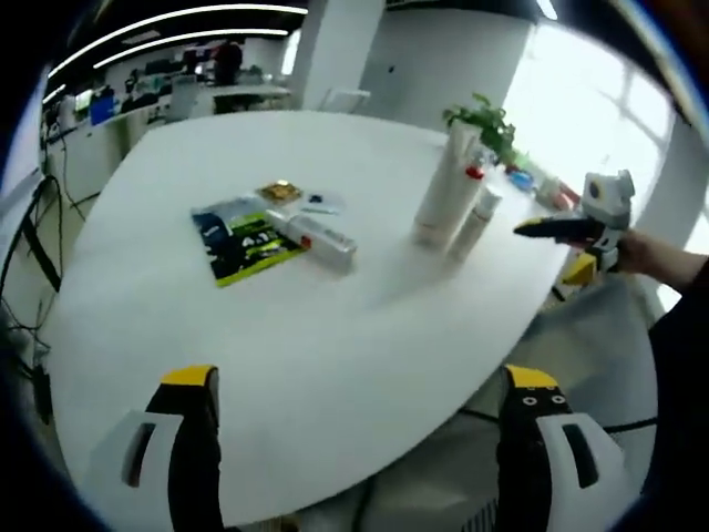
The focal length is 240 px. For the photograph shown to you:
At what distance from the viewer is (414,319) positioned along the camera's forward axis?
0.809 feet

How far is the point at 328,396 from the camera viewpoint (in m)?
0.170

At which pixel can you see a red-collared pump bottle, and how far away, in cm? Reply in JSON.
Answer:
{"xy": [473, 176], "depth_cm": 28.8}

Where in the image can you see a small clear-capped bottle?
[479,221]

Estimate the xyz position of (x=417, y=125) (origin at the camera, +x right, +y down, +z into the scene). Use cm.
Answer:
(74.5, -181.5, 262.7)

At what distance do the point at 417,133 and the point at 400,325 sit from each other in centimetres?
119.1

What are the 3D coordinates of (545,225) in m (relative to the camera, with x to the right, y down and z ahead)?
(0.268, -0.057, 0.259)

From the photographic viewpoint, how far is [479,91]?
1.829 metres

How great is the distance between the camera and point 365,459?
13.6 cm

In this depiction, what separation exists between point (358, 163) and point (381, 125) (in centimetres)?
64.9

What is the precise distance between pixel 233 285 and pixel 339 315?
116 millimetres

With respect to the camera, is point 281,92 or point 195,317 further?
point 281,92

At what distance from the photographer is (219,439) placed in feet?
0.384

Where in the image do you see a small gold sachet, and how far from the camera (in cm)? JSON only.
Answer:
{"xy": [279, 191], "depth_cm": 36.1}

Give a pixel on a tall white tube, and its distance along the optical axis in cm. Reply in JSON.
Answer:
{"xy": [443, 191], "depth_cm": 28.9}

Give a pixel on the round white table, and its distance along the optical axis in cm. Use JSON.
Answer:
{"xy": [331, 321], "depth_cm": 22.2}

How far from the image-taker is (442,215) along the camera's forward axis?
321 millimetres

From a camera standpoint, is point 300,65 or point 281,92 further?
point 300,65

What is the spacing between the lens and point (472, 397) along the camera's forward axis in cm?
19.7

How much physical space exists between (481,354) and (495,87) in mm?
2796

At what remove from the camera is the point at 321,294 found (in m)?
0.242

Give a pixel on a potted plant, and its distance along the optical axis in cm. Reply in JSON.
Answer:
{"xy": [484, 116], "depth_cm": 76.7}

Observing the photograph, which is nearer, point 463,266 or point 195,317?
point 195,317
